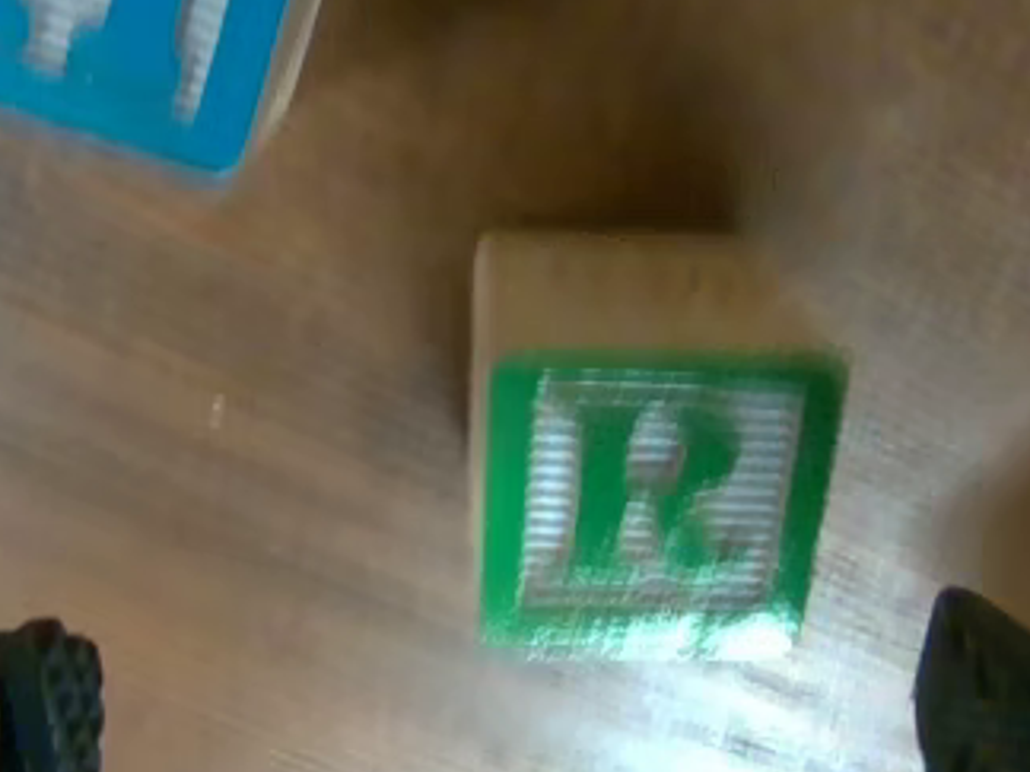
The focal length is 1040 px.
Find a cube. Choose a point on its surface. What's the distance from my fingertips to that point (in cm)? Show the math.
Where the fingertips would meet: at (464, 671), depth ≈ 9.5 cm
Cube: at (659, 379), depth ≈ 8.6 cm
Ahead = object depth − fingertip depth = 8.6 − 9.5 = -0.9 cm
Right of the fingertips ≈ 1.6 cm
Down from the fingertips ≈ -2.8 cm
Distance = √(ahead² + right² + down²) = √((-0.9)² + 1.6² + (-2.8)²) = 3.3 cm
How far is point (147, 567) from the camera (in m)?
0.127
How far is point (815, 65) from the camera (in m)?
0.107
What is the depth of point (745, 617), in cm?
9.5
